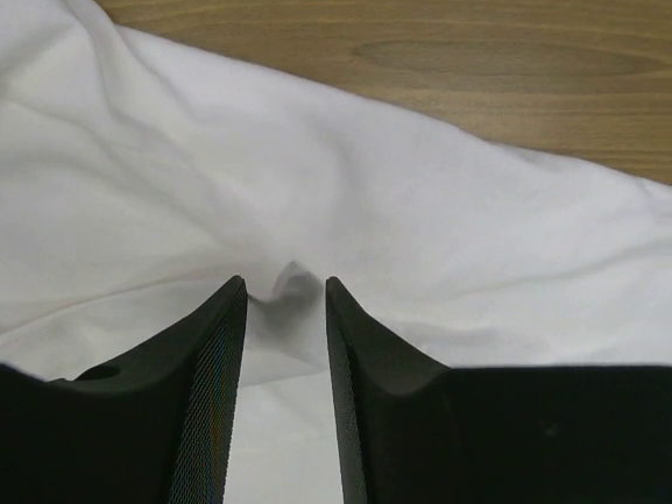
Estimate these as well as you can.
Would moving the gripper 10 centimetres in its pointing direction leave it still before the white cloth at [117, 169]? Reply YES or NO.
NO
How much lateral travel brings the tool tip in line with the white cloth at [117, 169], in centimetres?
7.2 centimetres left, roughly.
